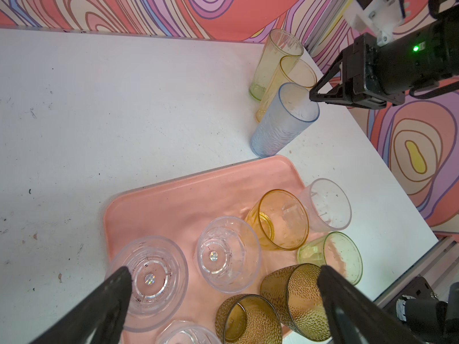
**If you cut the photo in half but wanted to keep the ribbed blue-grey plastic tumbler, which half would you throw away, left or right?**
left

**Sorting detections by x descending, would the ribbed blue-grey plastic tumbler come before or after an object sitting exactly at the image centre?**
before

